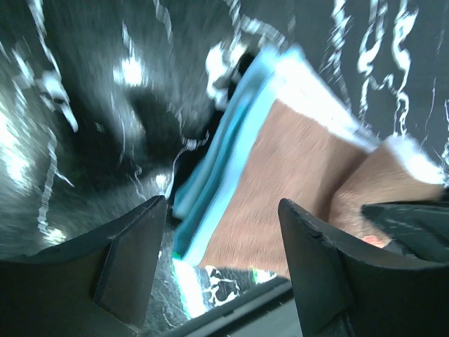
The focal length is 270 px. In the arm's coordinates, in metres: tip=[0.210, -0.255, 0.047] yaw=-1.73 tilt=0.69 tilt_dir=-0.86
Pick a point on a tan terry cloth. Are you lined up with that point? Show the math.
Tan terry cloth: pixel (298, 163)
Spot straight below the gripper: (211, 196)
Gap right in the picture ≈ 0.068 m
Gap up in the picture ≈ 0.010 m
Picture right, in the arm's axes = (cos(yaw), sin(yaw)) = (cos(-1.73), sin(-1.73)) = (-0.159, -0.987)
Picture up, in the arm's axes = (-sin(yaw), cos(yaw)) = (0.987, -0.159)
Move = gap right × picture right + gap up × picture up = 0.068 × (-0.159, -0.987) + 0.010 × (0.987, -0.159) = (-0.001, -0.069) m
Target = tip + move = (0.210, -0.255) + (-0.001, -0.069) = (0.209, -0.324) m
Length of the move = √((-0.001)² + (-0.069)²) = 0.069 m
Lined up (within 0.02 m)? 0.069 ≥ 0.02, so no
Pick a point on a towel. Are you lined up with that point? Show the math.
Towel: pixel (290, 143)
Spot straight below the gripper: (211, 196)
Gap right in the picture ≈ 0.061 m
Gap up in the picture ≈ 0.025 m
Picture right, in the arm's axes = (cos(yaw), sin(yaw)) = (cos(-1.73), sin(-1.73)) = (-0.159, -0.987)
Picture up, in the arm's axes = (-sin(yaw), cos(yaw)) = (0.987, -0.159)
Move = gap right × picture right + gap up × picture up = 0.061 × (-0.159, -0.987) + 0.025 × (0.987, -0.159) = (0.015, -0.064) m
Target = tip + move = (0.210, -0.255) + (0.015, -0.064) = (0.225, -0.319) m
Length of the move = √(0.015² + (-0.064)²) = 0.066 m
Lined up (within 0.02 m)? 0.066 ≥ 0.02, so no
